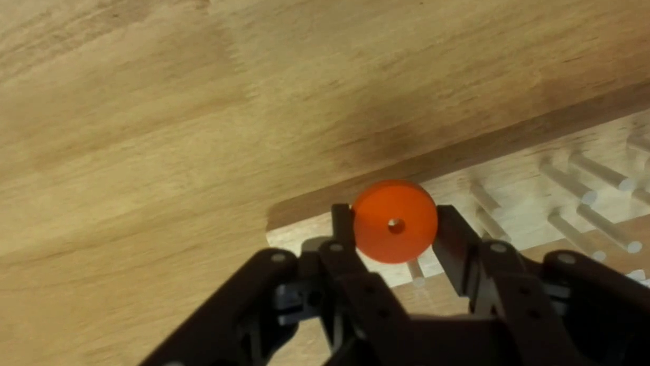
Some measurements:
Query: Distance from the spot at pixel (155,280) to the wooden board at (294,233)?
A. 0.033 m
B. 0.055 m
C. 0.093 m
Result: C
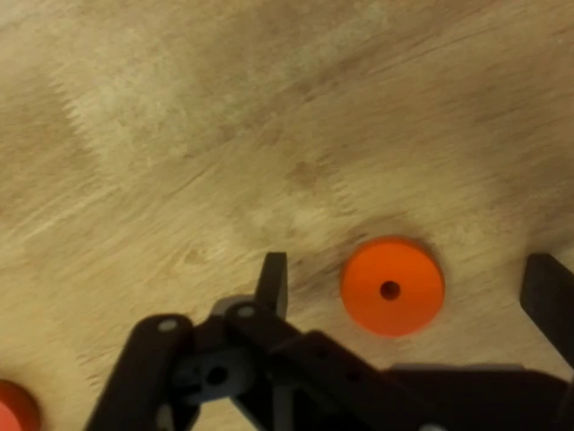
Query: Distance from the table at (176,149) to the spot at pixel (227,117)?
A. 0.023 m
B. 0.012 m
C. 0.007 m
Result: A
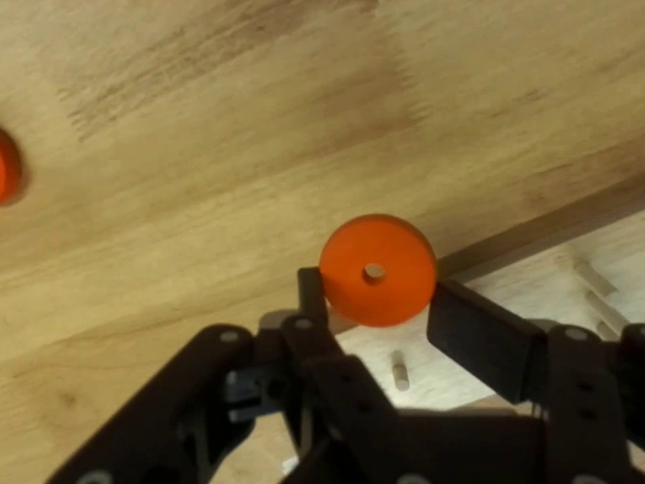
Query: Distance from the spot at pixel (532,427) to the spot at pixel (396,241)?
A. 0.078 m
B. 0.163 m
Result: A
